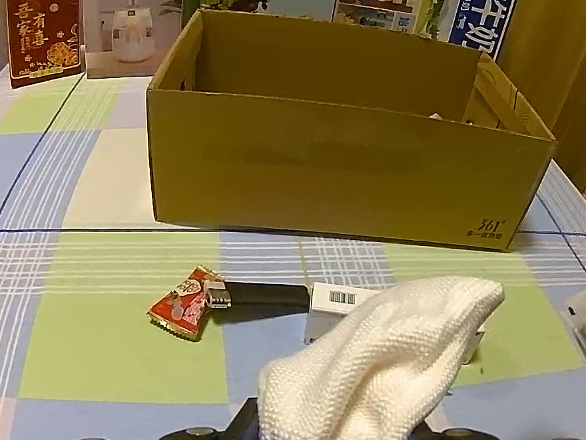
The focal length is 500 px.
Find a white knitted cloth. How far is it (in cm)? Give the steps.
Pixel: (385, 374)
Edges: (278, 359), (417, 423)
Apparent span = √((417 − 278)² + (423 − 359)²) = 153 px
Real span ≈ 4.0 cm
Distance = focal length × real span / apparent span = 500 × 4.0 / 153 = 13.1 cm
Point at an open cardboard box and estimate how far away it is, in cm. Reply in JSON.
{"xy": [338, 174], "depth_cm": 39.0}
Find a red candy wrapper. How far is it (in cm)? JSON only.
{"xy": [182, 311], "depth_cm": 34.0}
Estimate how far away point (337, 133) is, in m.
0.361
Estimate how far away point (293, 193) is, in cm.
40.2
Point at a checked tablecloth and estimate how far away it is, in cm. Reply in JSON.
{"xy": [78, 347], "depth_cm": 31.7}
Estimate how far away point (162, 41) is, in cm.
57.3
